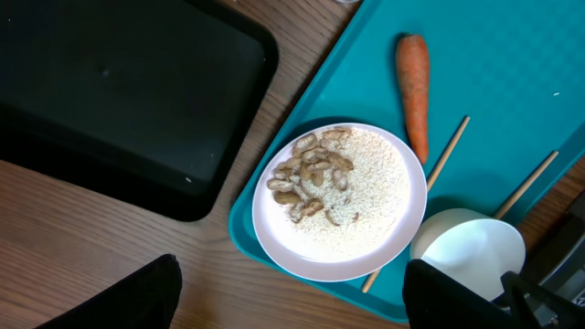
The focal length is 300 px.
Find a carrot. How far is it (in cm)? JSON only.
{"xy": [413, 60], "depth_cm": 26.2}
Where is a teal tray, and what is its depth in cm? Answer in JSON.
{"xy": [506, 45], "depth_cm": 29.0}
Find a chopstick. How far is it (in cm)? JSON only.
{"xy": [440, 165], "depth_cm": 32.3}
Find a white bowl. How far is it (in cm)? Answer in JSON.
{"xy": [285, 251], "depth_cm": 33.1}
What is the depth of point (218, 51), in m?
0.263
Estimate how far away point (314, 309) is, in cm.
38.7
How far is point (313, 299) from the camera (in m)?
0.381
